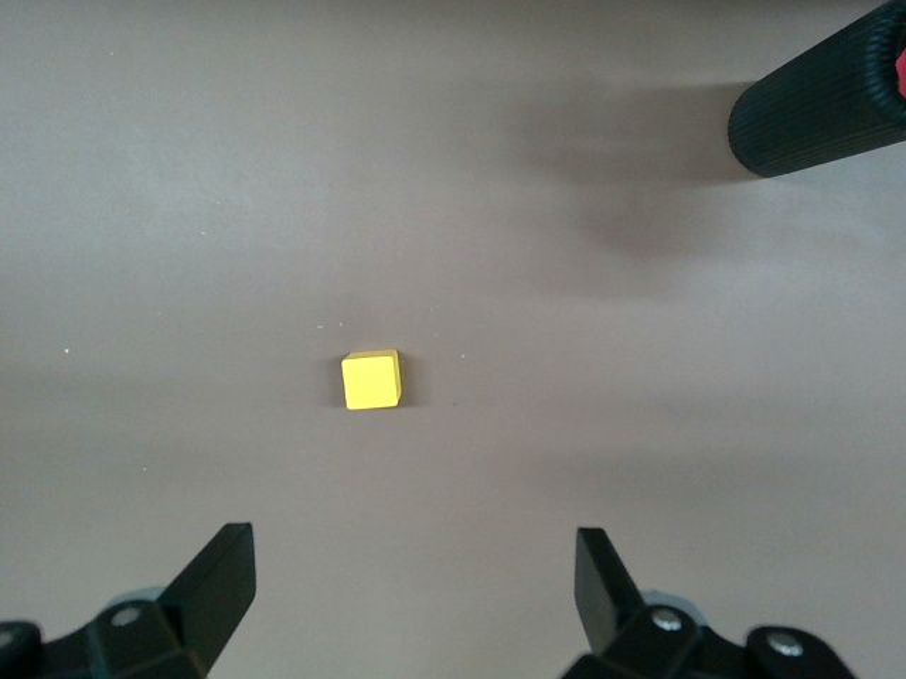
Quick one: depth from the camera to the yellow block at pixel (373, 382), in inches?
20.7 inches.
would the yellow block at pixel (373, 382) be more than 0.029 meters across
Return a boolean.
True
